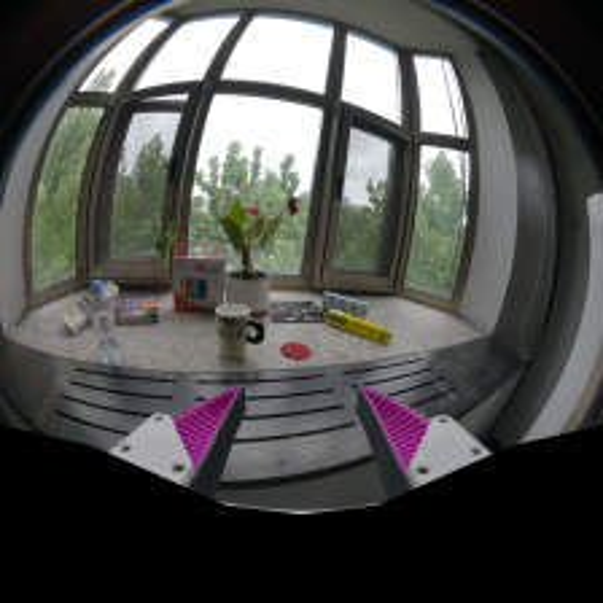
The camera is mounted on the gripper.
[request] Give me the depth of the spot at pixel (289, 114). I need it in cm.
[reply] 98.8 cm.
[request] Is the yellow box at (356, 324) located more distant from the camera compared to the spot at pixel (203, 421)?
[reply] Yes.
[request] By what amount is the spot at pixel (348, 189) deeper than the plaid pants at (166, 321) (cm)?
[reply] I don't see any plaid pants in this image.
